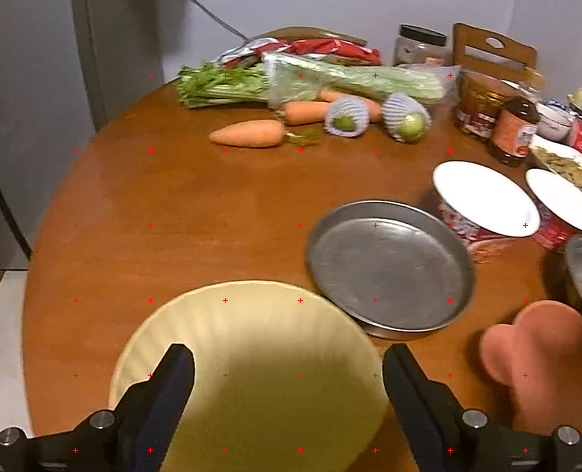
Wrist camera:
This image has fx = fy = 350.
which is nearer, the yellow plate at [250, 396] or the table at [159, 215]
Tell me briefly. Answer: The closer one is the yellow plate.
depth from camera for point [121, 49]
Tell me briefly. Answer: Approximately 34.4 inches.
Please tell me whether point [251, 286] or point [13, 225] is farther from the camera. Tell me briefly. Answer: Point [13, 225] is the more distant one.
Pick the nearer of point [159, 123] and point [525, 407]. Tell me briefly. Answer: Point [525, 407] is nearer the lens.
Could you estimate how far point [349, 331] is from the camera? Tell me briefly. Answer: Maybe 8.0 inches.
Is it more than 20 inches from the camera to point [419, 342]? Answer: No.
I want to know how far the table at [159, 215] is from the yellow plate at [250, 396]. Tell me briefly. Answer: Looks like 7.6 inches.
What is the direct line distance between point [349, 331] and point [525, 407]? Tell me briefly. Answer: That's roughly 5.1 inches.
